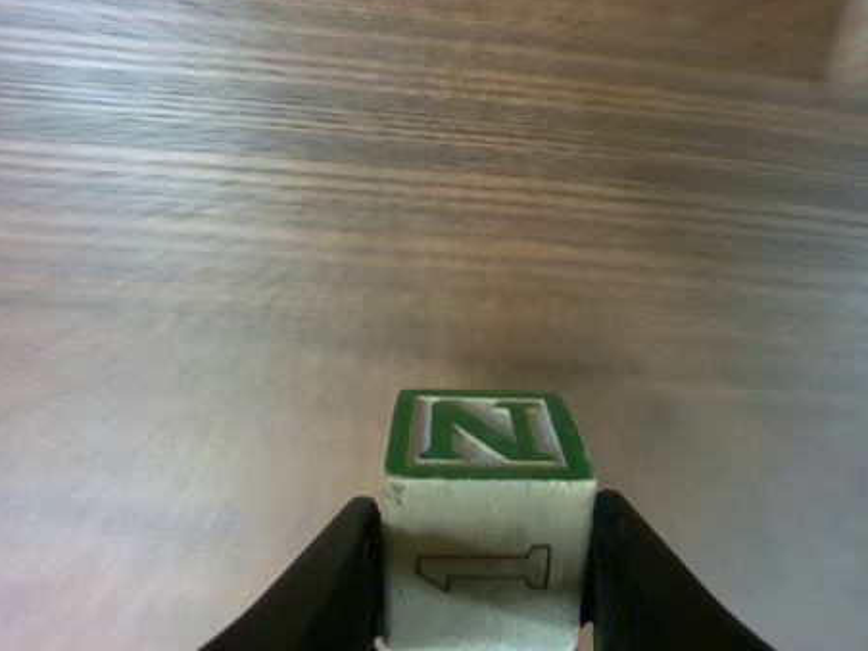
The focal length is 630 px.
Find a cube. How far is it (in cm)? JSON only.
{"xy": [488, 471], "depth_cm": 9.0}
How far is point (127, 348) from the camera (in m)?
0.130
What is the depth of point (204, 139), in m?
0.119
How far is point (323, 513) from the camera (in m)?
0.142
